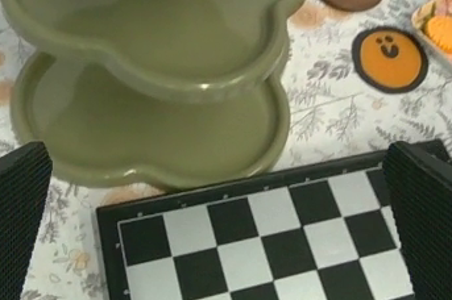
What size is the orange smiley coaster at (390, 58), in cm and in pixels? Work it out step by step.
True size ≈ 8.0 cm
Edge pixels: (353, 59), (426, 59)
Size in the image = 426 - 353 = 73 px
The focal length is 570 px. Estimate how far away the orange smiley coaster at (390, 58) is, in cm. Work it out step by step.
Distance = focal length · true size / size in the image = 570 · 8.0 / 73 = 62.5 cm
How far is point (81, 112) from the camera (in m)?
0.51
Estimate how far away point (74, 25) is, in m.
0.39
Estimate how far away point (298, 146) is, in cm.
52.2
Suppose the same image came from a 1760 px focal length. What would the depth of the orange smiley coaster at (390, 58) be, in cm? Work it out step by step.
Distance = focal length · true size / size in the image = 1760 · 8.0 / 73 = 192.9 cm
